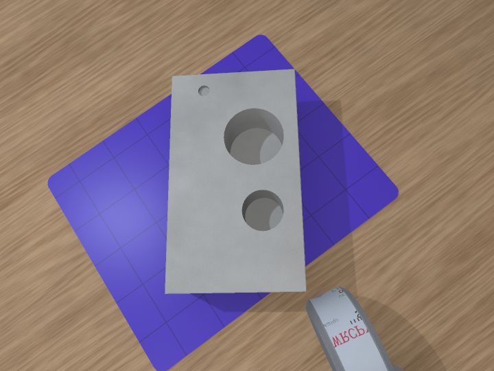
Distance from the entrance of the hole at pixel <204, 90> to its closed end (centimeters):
0.3
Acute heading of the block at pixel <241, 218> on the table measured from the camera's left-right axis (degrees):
89
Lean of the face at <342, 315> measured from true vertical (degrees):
51
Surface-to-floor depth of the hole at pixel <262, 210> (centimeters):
3.1
